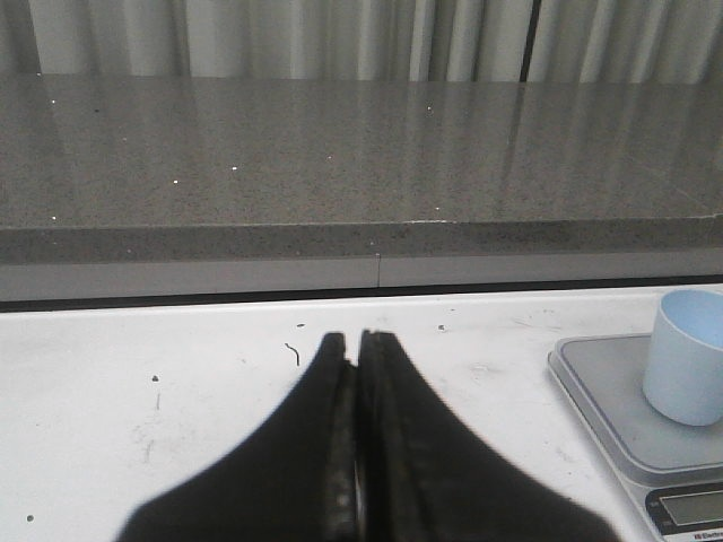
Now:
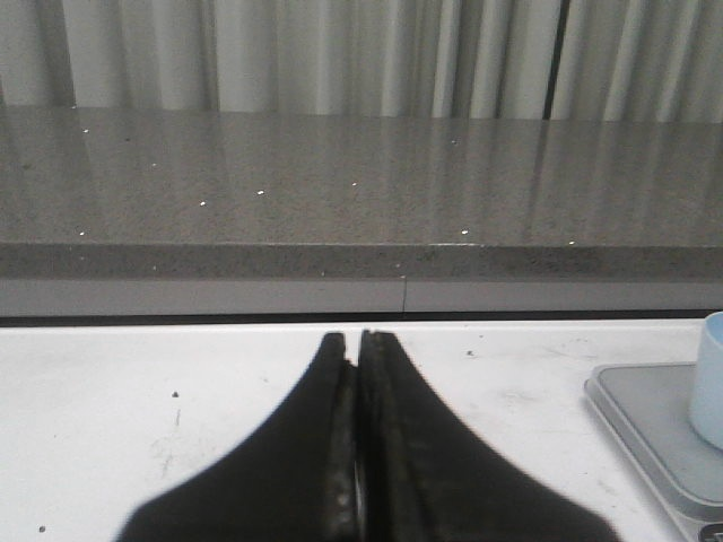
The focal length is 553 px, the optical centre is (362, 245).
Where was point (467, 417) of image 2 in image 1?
[436, 391]
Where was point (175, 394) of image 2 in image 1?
[155, 378]
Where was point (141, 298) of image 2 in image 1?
[118, 280]
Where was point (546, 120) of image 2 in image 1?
[522, 82]
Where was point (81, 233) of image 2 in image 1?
[54, 217]
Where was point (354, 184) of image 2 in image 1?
[329, 157]
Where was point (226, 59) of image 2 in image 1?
[196, 21]
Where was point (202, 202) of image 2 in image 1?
[175, 180]
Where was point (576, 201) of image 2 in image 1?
[547, 172]
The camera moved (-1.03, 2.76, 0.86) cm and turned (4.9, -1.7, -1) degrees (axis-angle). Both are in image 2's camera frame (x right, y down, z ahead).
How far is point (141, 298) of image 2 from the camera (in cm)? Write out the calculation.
In image 1: (118, 280)
Lens distortion: small
Without the rotation = (118, 280) rotated by (-4.9, 1.7, 1) degrees = (134, 323)
Disparity in y = 323 - 298 = 25 px
Pixels from centre = 323 - 245 = 78 px
Depth = (focal length × move down - pixels from centre × move ahead) / disparity = (553 × 2.76 - 78 × 0.86) / 25 = (1526.28 - 67.08) / 25 = 1459.2 / 25 = 58.4 cm
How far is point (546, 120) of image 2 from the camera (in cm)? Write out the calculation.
In image 1: (522, 82)
Lens distortion: small
Without the rotation = (522, 82) rotated by (-4.9, 1.7, 1) degrees = (539, 134)
Disparity in y = 134 - 120 = 14 px
Pixels from centre = 134 - 245 = -111 px
Depth = (focal length × move down - pixels from centre × move ahead) / disparity = (553 × 2.76 - (-111) × 0.86) / 14 = (1526.28 - (-95.46)) / 14 = 1621.74 / 14 = 115.8 cm
